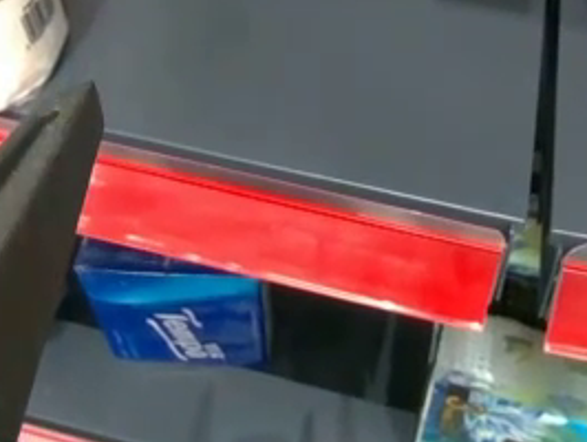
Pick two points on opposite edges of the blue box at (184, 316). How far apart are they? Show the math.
Physical span ≈ 16.0 cm
Endpoints: (86, 293), (266, 336)
Span in the image = √((266 - 86)² + (336 - 293)²) = 185 px
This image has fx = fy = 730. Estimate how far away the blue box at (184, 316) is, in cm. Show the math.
Distance from the camera = focal length · physical span / span in the image = 730 · 16.0 / 185 = 63.1 cm
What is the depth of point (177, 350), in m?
0.67
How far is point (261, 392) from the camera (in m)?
0.67
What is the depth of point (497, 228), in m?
0.28
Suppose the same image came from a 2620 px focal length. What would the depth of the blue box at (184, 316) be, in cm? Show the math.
Distance from the camera = focal length · physical span / span in the image = 2620 · 16.0 / 185 = 226.6 cm
